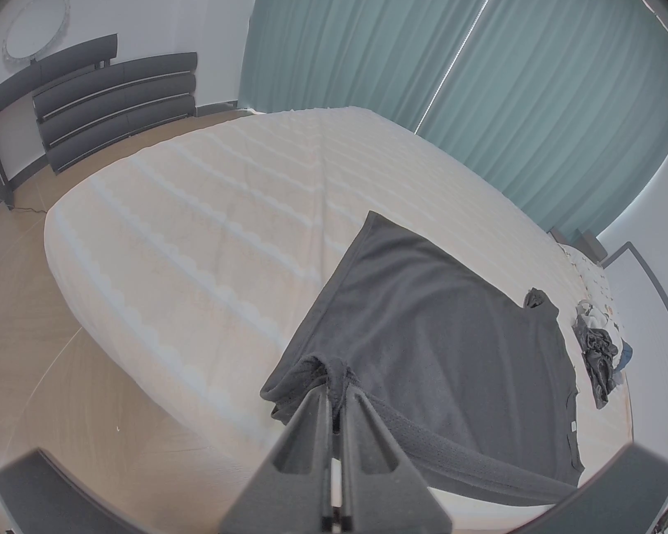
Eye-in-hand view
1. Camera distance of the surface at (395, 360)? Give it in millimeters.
Somewhere near 205mm.
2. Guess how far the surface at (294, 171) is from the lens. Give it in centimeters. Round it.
Depth: 37cm.
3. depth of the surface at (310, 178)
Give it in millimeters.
It's 368mm away.
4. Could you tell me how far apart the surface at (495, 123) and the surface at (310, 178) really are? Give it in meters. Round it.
Somewhere around 1.54m.
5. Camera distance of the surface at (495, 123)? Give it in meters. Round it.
1.06m from the camera.
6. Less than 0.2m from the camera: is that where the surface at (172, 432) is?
No
